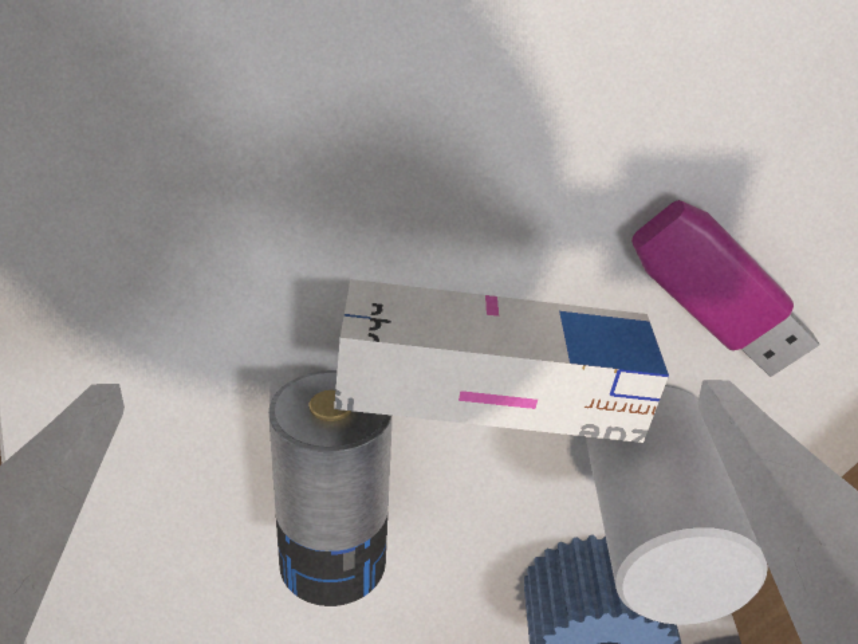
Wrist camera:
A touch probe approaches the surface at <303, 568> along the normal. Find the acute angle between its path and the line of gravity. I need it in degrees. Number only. 24
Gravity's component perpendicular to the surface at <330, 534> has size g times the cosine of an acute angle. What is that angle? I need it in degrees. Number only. 5
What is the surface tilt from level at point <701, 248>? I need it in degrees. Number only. 0
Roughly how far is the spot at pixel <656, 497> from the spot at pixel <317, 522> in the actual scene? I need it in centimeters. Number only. 7.0
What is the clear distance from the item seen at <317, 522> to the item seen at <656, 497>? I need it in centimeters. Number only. 4.5
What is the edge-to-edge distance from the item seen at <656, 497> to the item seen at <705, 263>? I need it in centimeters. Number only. 1.5
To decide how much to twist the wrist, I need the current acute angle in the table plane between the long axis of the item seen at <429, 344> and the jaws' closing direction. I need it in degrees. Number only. 7
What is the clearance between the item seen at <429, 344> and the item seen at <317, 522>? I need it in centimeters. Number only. 0.5
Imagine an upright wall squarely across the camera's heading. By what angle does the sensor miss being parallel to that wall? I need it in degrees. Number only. 55
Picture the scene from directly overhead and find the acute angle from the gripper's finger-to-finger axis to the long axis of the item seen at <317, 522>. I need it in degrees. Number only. 87
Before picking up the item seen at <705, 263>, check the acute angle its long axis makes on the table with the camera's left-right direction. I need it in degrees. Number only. 43
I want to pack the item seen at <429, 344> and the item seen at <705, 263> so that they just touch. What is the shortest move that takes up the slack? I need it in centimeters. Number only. 0.8
